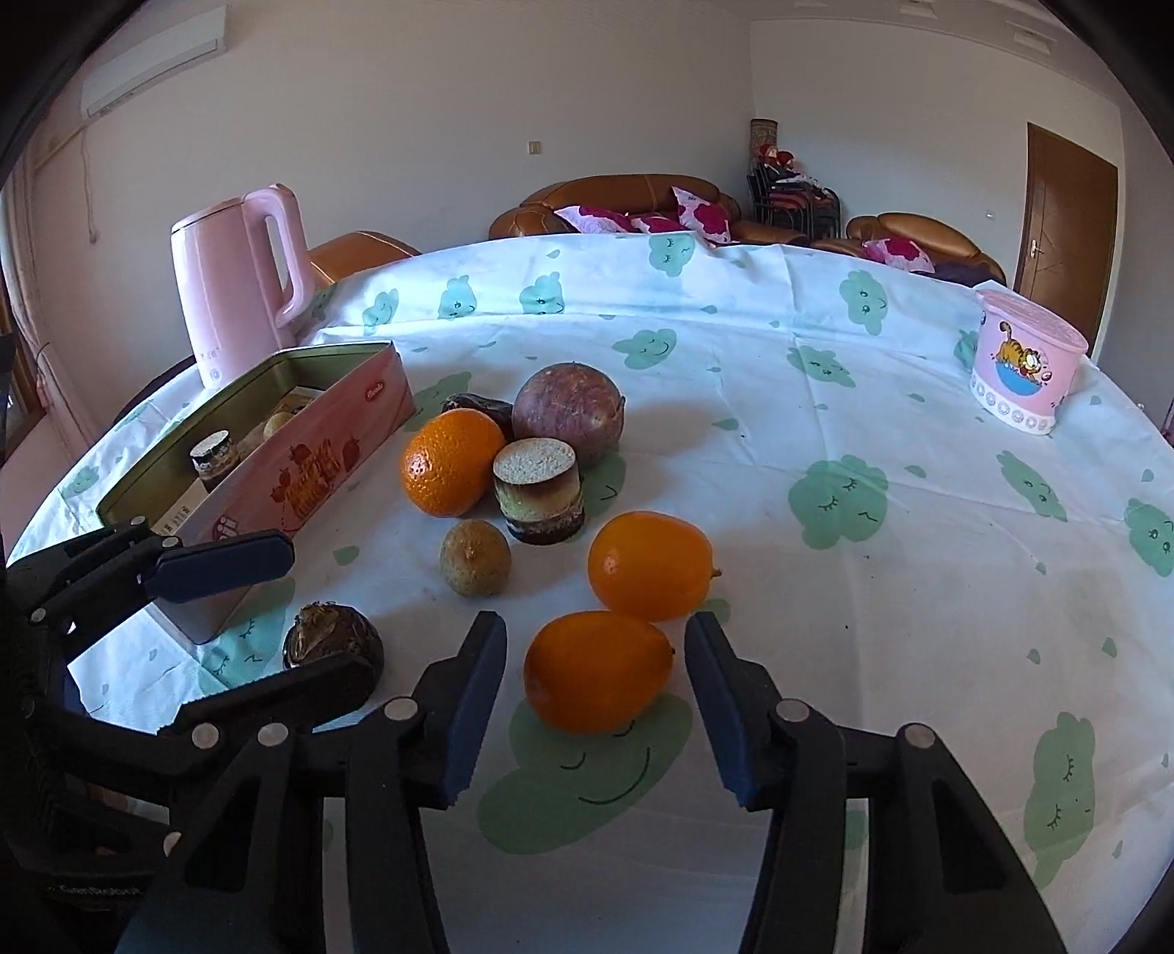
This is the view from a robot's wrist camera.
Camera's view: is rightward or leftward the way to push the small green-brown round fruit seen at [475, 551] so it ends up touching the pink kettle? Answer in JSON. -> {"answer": "leftward"}
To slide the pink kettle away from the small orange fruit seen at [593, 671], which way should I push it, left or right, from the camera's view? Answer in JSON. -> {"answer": "left"}
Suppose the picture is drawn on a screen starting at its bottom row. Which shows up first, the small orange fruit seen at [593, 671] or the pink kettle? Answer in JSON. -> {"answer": "the small orange fruit"}
